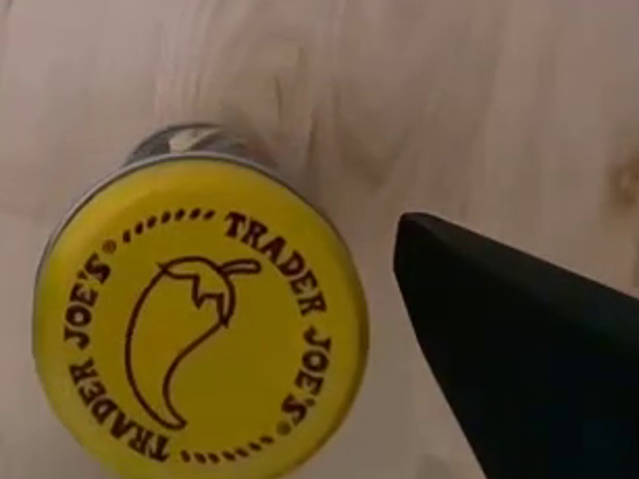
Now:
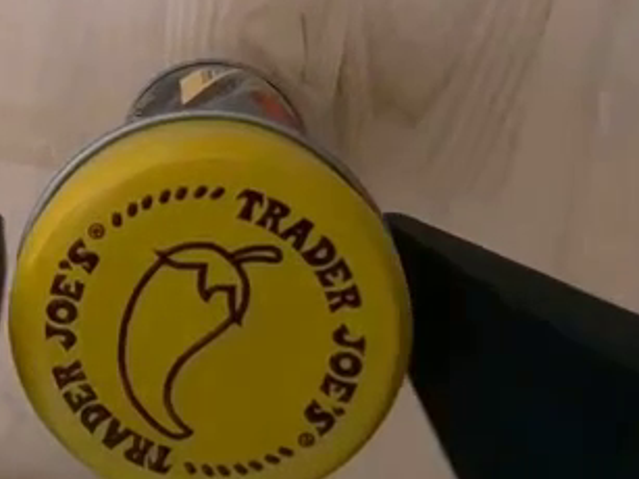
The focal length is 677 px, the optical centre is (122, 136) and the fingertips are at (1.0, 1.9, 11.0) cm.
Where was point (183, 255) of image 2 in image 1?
[180, 267]
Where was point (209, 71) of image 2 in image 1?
[194, 132]
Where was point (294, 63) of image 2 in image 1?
[270, 126]
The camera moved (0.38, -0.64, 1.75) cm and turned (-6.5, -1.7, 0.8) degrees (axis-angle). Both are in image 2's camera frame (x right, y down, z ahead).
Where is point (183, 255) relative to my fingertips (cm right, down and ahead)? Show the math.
Same point in image 1: (180, 267)
Lens distortion: small
With the camera's turn undone = (180, 267) rotated by (6.5, 1.7, -0.8) degrees = (201, 188)
Disparity in y = 188 − 255 = -67 px
Pixels from centre = 188 − 136 = 52 px
Depth = (focal length × move down − pixels from centre × move ahead) / disparity = (677 × (-0.64) − 52 × 1.75) / (-67) = (-433.28 − 91) / (-67) = -524.28 / (-67) = 7.8 cm
Right of the camera = (x − centre x) × depth / focal length = (183 − 122) × 7.8 / 677 = 0.7 cm
Down from the camera = (y − centre y) × depth / focal length = (255 − 136) × 7.8 / 677 = 1.4 cm
From the fingertips = (right, down, depth) − fingertips = (0.7, 1.4, 7.8) − (1.0, 1.9, 11.0) = (-0.3, -0.5, -3.2) cm
Between the fingers? maybe
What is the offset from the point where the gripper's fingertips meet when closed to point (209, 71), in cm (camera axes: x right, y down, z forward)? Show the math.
Same point in image 1: (194, 132)
Lens distortion: small
With the camera's turn undone = (194, 132) rotated by (6.5, 1.7, -0.8) degrees = (214, 53)
Disparity in y = 53 − 71 = -18 px
Pixels from centre = 53 − 136 = -83 px
Depth = (focal length × move down − pixels from centre × move ahead) / disparity = (677 × (-0.64) − (-83) × 1.75) / (-18) = (-433.28 − (-145.25)) / (-18) = -288.03 / (-18) = 16.0 cm
Right of the camera = (x − centre x) × depth / focal length = (209 − 122) × 16.0 / 677 = 2.1 cm
Down from the camera = (y − centre y) × depth / focal length = (71 − 136) × 16.0 / 677 = -1.5 cm
From the fingertips = (right, down, depth) − fingertips = (2.1, -1.5, 16.0) − (1.0, 1.9, 11.0) = (1.1, -3.4, 5.0) cm
Between the fingers? no
